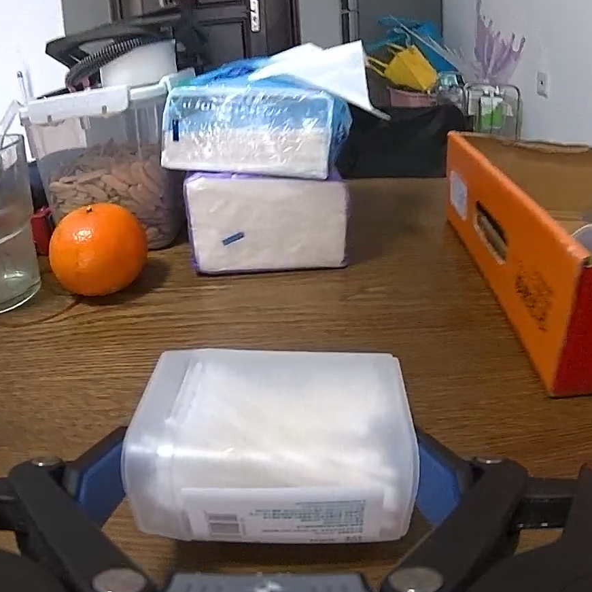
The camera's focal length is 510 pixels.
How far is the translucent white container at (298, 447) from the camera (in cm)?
13.1
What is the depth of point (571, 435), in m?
0.191
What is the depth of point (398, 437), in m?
0.124
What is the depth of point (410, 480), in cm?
11.8
